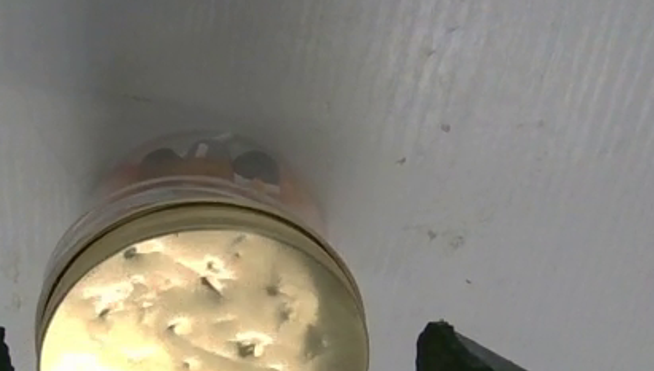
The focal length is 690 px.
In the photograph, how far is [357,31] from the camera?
0.222m

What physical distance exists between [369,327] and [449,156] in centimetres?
6.8

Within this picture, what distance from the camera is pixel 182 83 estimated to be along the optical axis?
221mm

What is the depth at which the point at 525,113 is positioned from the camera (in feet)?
0.772

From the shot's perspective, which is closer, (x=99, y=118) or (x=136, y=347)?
(x=136, y=347)

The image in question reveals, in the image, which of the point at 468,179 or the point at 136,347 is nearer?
the point at 136,347

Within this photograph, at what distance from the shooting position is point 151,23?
0.704 feet

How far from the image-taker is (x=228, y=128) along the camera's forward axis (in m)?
0.227

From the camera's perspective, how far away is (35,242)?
0.762ft

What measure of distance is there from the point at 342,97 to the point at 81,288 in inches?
4.18

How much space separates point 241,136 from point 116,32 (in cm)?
5.1

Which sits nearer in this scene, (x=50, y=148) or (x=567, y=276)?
(x=50, y=148)

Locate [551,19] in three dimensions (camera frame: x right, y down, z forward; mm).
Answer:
(66, -49, 227)

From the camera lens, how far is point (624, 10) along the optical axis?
0.228 metres

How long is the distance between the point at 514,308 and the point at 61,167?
0.168 metres

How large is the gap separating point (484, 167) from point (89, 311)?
13.8 cm

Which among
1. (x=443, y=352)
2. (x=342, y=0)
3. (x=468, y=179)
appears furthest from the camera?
(x=468, y=179)

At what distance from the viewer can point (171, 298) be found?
168mm

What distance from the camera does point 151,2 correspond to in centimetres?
21.2

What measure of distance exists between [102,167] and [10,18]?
5.5cm

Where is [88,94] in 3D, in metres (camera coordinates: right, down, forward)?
(-0.078, -0.030, 0.219)

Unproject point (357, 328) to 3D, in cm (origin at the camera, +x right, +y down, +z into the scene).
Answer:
(0.7, 3.7, 18.0)

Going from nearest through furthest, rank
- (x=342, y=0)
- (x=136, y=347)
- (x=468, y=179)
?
(x=136, y=347)
(x=342, y=0)
(x=468, y=179)
